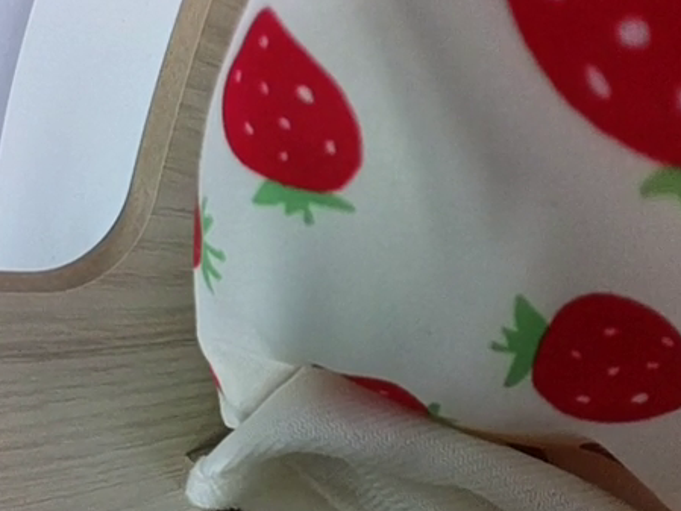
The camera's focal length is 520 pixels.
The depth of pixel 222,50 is 10.0cm.
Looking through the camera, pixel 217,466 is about 8.3cm away.
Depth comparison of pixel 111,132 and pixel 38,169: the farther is pixel 38,169.
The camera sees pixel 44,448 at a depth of 9.6cm.
